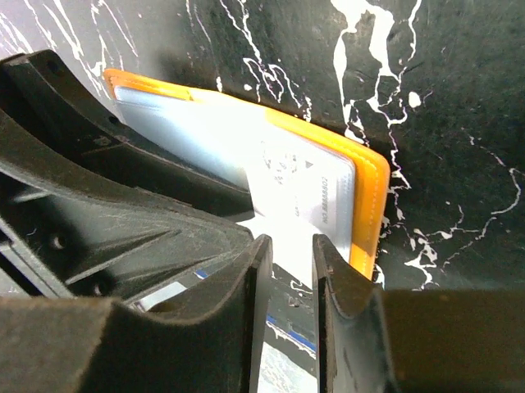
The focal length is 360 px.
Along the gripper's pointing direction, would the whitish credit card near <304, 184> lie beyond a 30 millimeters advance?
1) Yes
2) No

2

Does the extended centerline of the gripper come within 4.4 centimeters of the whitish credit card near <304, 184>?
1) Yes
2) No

1

